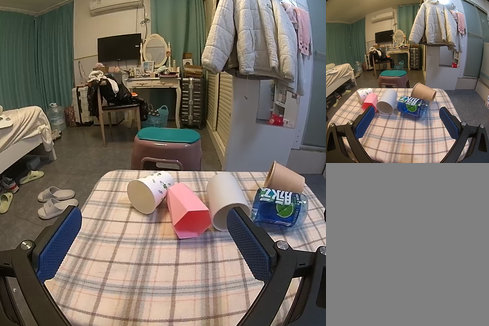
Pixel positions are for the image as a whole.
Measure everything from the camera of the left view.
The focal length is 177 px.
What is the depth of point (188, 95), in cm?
221.0
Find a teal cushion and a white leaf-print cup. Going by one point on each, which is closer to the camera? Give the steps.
Teal cushion: pixel (169, 135), depth ≈ 86.4 cm
White leaf-print cup: pixel (150, 191), depth ≈ 31.2 cm
Comparison: 31.2 < 86.4
Answer: white leaf-print cup
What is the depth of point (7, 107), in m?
2.219
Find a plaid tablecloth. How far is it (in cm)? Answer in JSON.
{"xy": [148, 270], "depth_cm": 22.5}
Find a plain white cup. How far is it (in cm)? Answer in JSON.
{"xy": [226, 201], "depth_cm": 26.8}
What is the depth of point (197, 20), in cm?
202.9
